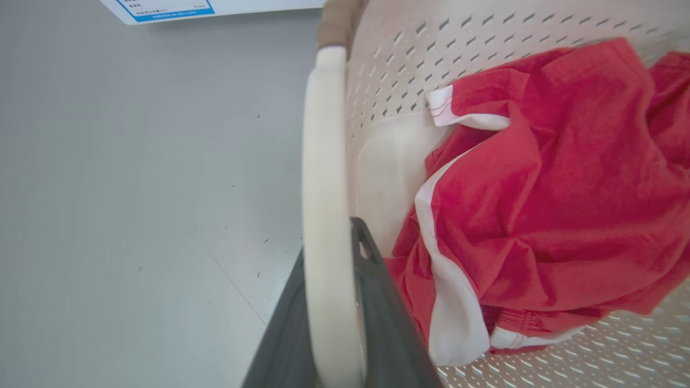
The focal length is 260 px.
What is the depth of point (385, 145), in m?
0.216
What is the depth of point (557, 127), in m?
0.168
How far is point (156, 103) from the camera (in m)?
0.234
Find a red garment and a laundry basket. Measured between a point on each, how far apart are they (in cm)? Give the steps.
Red garment: at (561, 200), depth ≈ 16.3 cm
Laundry basket: at (403, 46), depth ≈ 14.1 cm
Difference in the image plane ≈ 13.6 cm
Depth difference = 16.3 - 14.1 = 2.2 cm
Straight-line distance = sqrt(difference in the image plane^2 + depth difference^2) = sqrt(13.6^2 + 2.2^2) = 13.8 cm
